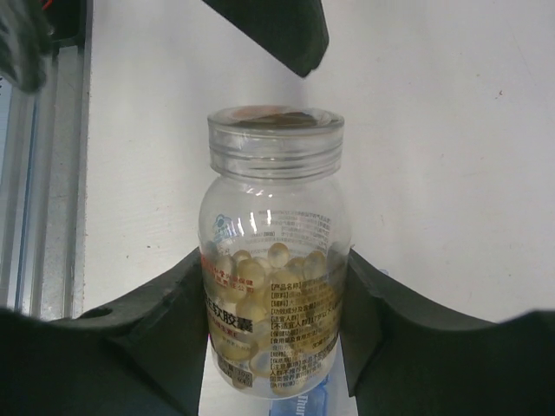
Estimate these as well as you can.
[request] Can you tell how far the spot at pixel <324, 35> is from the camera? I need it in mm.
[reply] 122 mm
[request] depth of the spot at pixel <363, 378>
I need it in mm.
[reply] 96 mm
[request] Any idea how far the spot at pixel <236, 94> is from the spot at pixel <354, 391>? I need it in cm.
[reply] 30.1 cm
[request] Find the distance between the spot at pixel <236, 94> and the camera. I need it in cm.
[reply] 34.3 cm
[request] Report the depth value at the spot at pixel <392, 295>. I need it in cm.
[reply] 8.9 cm
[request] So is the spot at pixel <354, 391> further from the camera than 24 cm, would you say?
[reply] no
